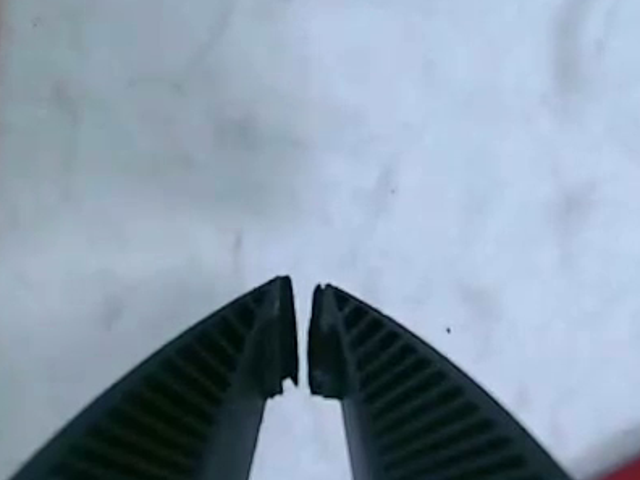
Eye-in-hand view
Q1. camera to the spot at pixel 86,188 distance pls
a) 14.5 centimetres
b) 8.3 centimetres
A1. a) 14.5 centimetres

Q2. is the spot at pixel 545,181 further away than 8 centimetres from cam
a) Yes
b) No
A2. a) Yes

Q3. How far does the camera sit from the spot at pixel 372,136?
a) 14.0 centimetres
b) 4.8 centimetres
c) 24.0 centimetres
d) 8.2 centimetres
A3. a) 14.0 centimetres

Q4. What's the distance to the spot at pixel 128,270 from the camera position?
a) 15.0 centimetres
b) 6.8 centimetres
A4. a) 15.0 centimetres

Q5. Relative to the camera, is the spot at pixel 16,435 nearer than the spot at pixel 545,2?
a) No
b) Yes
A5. a) No

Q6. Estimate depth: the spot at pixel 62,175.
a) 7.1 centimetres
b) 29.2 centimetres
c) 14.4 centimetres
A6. c) 14.4 centimetres

